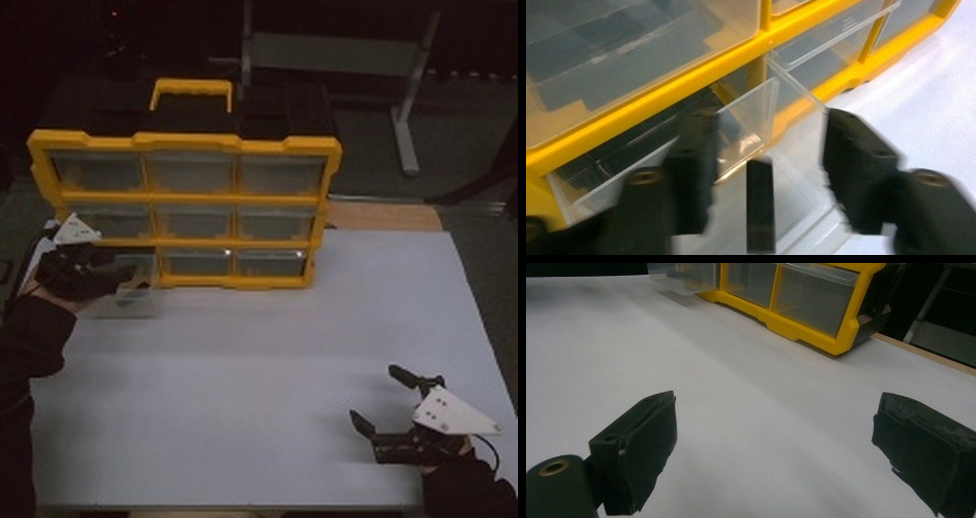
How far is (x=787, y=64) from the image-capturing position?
16.2 centimetres

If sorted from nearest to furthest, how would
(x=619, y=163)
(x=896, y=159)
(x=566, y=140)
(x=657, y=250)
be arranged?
(x=657, y=250), (x=896, y=159), (x=566, y=140), (x=619, y=163)

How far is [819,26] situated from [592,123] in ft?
0.43

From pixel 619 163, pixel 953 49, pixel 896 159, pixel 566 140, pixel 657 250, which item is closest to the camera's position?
pixel 657 250

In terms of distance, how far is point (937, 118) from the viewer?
0.26m

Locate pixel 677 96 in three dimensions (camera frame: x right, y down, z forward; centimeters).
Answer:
(-3.4, -1.5, 13.0)

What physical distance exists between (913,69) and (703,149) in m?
0.28

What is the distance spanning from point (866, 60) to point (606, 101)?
22.7 cm

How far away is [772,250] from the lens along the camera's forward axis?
0.16m

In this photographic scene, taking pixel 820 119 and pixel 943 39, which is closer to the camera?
pixel 820 119

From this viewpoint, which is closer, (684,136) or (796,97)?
(684,136)

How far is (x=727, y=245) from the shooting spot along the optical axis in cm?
19.9

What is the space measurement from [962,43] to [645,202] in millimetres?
377

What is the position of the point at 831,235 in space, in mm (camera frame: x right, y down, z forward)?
(58, 77, 204)

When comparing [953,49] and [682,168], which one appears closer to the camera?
[682,168]

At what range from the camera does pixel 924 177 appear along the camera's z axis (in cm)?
7.1

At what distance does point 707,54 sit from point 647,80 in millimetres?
29

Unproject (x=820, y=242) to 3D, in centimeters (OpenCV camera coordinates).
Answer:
(4.9, 8.2, 20.1)

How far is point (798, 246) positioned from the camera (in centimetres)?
20.0

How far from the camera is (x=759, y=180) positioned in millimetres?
187

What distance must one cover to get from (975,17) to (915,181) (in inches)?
15.03

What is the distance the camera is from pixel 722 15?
12.2 centimetres

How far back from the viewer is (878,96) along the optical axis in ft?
0.89
